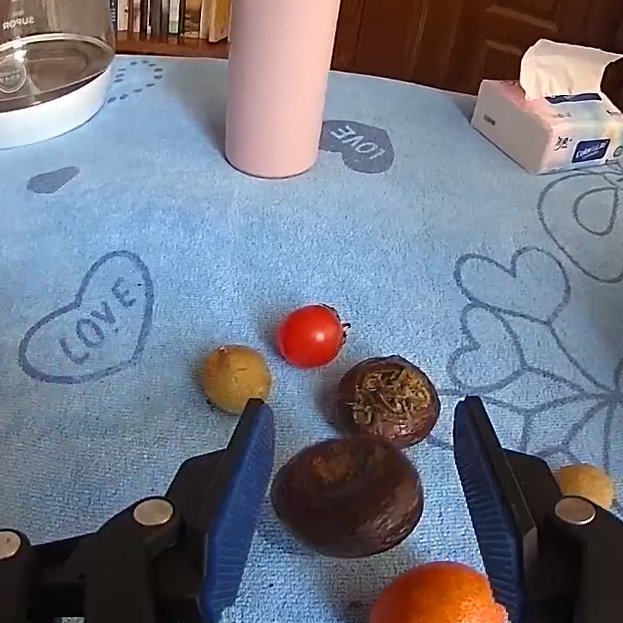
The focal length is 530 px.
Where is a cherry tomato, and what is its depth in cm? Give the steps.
Location: (309, 339)
Edges: (275, 336), (344, 336)
Apparent span = 344 - 275 = 69 px
True span ≈ 2.8 cm
Distance = focal length × true span / apparent span = 530 × 2.8 / 69 = 21.5 cm
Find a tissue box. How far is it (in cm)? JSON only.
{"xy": [566, 130], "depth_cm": 38.3}
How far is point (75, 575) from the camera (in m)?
0.062
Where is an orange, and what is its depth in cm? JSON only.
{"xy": [437, 621], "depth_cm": 12.0}
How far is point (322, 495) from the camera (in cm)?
11.4
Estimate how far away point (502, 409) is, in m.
0.221
